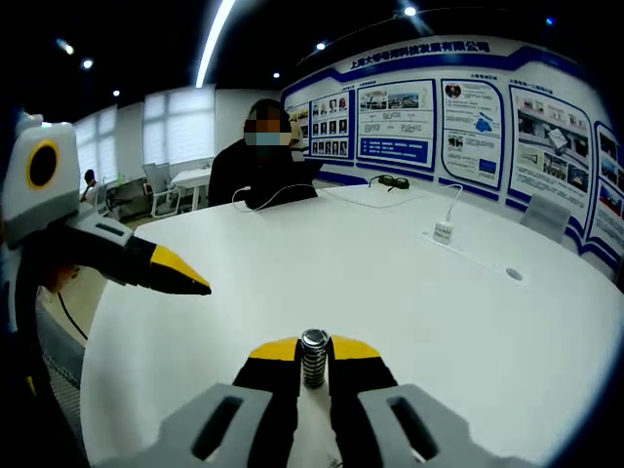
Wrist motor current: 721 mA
How much is the distance from the point at pixel <313, 338> to the silver coil spring at pixel <313, 369>? Measure in inches. Use a full sentence. The point at pixel <313, 338> and the silver coil spring at pixel <313, 369> sit about 1.0 inches from each other.
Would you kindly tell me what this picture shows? It shows a robot gripper's view across a white table in a room with posters on the wall and a person seated on the far side.
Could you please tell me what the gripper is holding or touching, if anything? It is holding a small, silvery, ridged metal piece that looks like a coil spring.
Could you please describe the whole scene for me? A robot's gripper with yellow-tipped black fingers is over a large white table in an office-like room, with another robot arm visible at the left. A person in dark clothing and a face covering sits across the table, and blue and white display panels with Chinese text line the wall. A white cable runs across the table to a small white plug-like item.
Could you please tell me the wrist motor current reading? 721 mA
